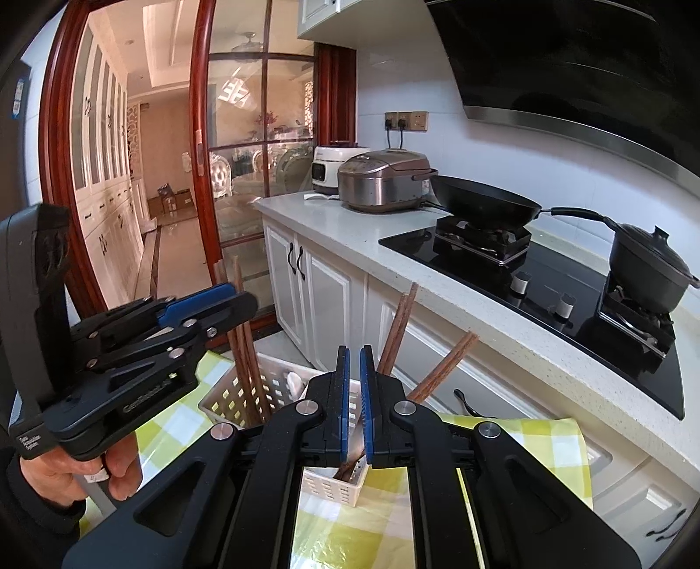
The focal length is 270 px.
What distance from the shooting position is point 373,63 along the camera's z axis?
3.333 feet

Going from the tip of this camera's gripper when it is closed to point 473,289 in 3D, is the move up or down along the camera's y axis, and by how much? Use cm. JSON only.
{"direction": "up", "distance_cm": 3.8}

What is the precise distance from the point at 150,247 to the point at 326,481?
3.99 metres

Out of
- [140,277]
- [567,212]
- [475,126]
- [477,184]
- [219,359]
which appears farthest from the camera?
[140,277]

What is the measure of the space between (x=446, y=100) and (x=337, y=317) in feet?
3.08

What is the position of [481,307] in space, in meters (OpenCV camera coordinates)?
(0.218, 0.030, 0.416)

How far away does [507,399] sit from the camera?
16.02 inches

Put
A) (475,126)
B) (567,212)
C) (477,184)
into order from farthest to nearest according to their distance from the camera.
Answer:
(475,126) > (477,184) > (567,212)

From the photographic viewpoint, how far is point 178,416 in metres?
0.32

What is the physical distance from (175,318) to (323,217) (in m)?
0.76

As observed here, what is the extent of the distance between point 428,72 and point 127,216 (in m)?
2.93

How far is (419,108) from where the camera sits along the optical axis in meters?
0.95

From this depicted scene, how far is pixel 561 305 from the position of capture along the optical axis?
0.36 meters

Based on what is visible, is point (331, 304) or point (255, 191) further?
point (255, 191)

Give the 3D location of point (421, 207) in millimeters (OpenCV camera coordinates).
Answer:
(266, -315, 976)

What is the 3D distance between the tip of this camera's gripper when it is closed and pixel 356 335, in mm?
671

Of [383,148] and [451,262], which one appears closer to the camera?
[451,262]

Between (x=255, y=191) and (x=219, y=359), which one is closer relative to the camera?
(x=219, y=359)

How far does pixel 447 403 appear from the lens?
0.54 metres

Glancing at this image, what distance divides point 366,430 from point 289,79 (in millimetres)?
1568

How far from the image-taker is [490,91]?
0.57m

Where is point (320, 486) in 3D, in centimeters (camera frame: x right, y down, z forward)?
(-2.9, 18.7, 20.6)

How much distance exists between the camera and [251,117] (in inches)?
42.49

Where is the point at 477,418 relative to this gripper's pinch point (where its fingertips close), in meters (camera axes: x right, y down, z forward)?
(0.188, 0.156, 0.209)

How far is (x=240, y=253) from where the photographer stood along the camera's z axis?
1.38 m

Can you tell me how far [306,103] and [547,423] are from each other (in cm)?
163.1

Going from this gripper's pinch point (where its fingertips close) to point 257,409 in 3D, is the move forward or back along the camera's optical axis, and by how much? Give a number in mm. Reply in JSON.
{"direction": "forward", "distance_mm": 122}
